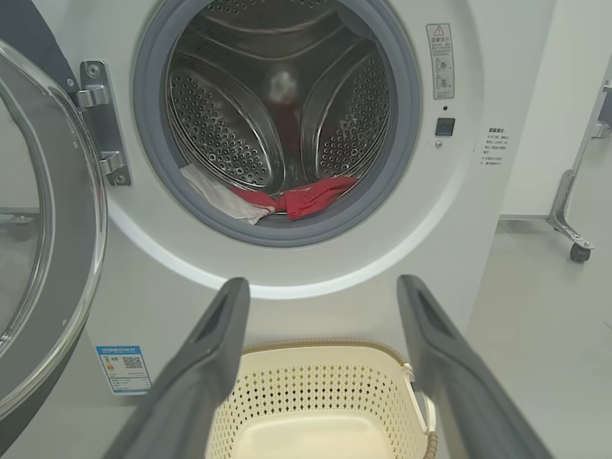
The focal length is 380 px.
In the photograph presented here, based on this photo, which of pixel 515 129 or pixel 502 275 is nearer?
pixel 515 129

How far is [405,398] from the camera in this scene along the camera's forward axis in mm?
467

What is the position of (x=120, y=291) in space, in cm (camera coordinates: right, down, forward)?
(-25.0, 8.4, 51.6)

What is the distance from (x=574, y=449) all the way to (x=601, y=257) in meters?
0.708

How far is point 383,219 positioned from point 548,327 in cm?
53.8

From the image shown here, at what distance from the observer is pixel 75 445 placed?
50.9 centimetres

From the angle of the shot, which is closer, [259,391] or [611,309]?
[259,391]

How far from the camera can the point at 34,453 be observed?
493mm

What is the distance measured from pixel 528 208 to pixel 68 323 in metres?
1.204

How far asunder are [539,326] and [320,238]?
1.885 ft

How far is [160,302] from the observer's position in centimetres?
52.5

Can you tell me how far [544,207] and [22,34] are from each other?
126.4 centimetres

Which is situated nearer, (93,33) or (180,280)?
(93,33)

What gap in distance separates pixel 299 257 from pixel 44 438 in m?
0.438

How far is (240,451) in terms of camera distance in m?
0.513

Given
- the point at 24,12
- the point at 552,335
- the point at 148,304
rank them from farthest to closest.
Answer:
the point at 552,335 > the point at 148,304 > the point at 24,12

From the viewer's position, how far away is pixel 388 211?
486 millimetres

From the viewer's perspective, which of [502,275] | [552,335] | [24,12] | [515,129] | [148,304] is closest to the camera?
[24,12]

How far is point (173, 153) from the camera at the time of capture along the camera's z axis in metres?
0.459

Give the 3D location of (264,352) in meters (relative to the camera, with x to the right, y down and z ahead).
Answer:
(-0.058, 0.178, 0.547)

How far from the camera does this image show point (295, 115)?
0.713m

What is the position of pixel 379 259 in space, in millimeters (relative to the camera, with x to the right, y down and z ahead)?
(101, 40, 507)

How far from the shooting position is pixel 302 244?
0.507m
